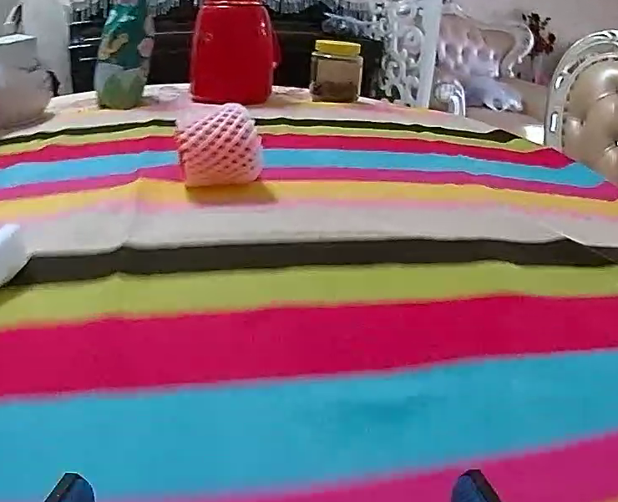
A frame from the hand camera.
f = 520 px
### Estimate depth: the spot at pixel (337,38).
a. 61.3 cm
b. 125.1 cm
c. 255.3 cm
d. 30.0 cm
c

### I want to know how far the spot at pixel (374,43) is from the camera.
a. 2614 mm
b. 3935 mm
a

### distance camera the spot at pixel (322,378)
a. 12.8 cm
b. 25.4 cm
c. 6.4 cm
b

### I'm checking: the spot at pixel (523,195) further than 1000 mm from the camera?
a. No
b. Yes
a

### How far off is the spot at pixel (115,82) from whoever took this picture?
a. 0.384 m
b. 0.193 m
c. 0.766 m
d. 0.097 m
c

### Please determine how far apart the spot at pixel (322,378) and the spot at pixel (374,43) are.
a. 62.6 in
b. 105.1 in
b

